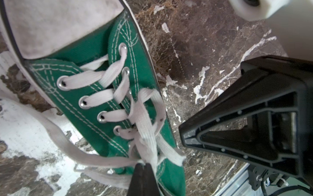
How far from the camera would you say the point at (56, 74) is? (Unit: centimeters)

8.3 cm

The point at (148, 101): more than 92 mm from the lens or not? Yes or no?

yes

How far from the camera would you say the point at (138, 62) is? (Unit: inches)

4.7 in

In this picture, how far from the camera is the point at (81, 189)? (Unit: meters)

0.155 m

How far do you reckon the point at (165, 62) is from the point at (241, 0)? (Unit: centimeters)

8.6 cm

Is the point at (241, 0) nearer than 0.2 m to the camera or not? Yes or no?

yes

